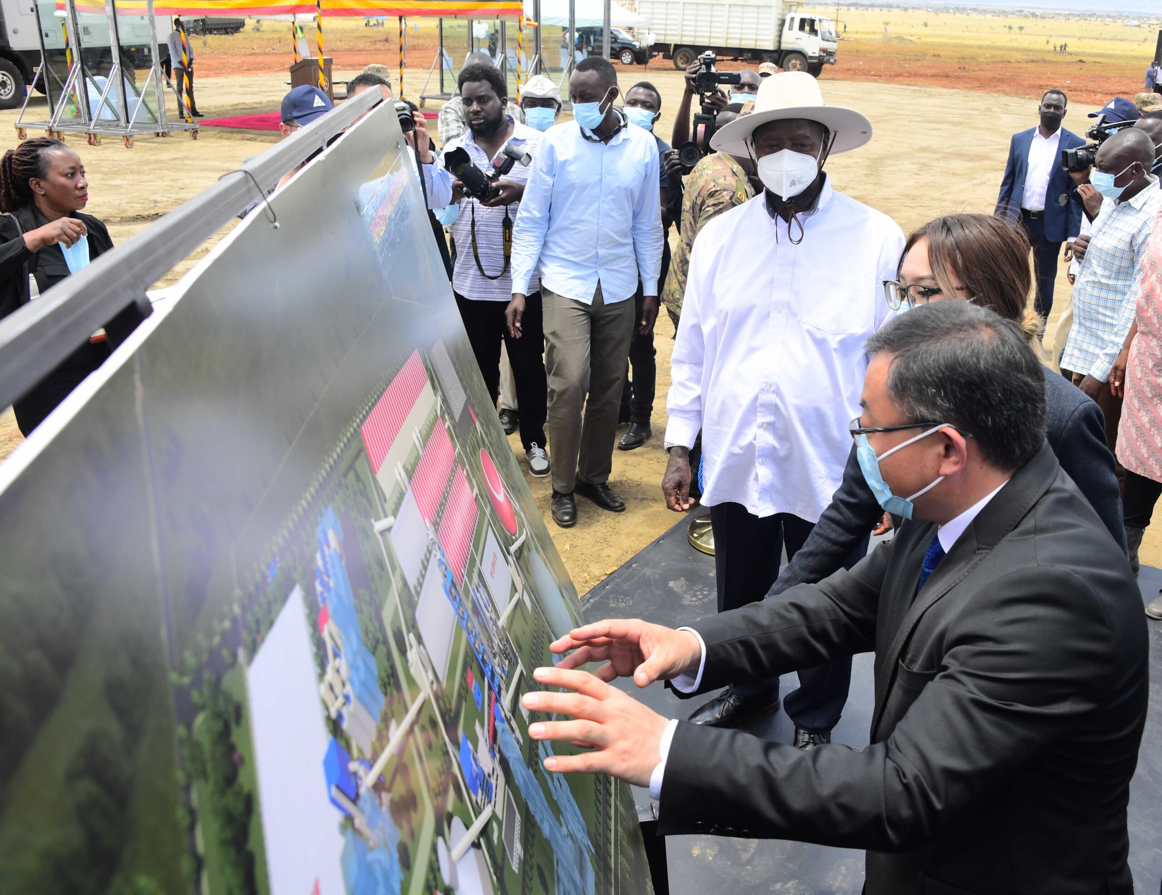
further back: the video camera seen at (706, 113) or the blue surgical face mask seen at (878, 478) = video camera
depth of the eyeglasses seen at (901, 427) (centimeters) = 167.0
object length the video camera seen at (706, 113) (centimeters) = 36.9
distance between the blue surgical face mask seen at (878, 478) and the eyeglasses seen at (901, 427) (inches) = 4.4
